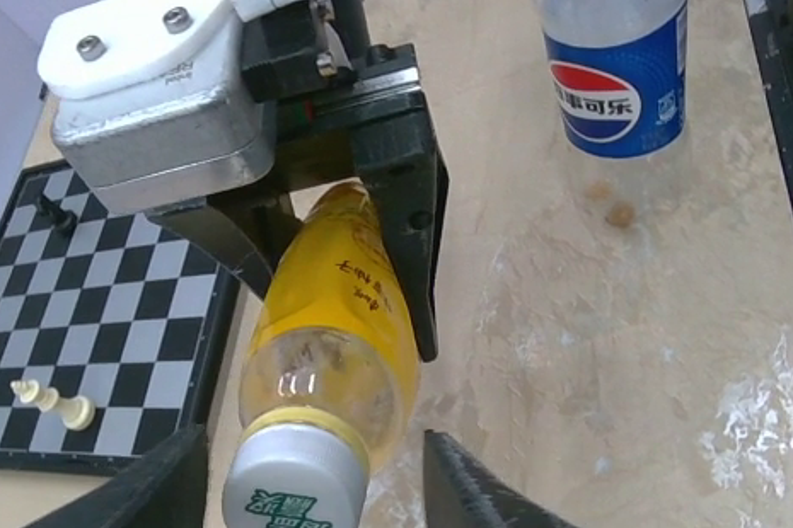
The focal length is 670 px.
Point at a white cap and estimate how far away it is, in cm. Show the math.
Location: (295, 486)
Endpoints: (230, 478), (360, 511)
Span in pixels = √((360 - 230)² + (511 - 478)²) = 134 px
True span ≈ 2.8 cm
Depth = focal length · true span / span in pixels = 670 · 2.8 / 134 = 14.0 cm
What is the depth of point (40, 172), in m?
0.679
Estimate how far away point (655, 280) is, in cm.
37.6
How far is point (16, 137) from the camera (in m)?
0.788
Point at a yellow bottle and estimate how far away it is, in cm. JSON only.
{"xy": [329, 380], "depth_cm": 16.7}
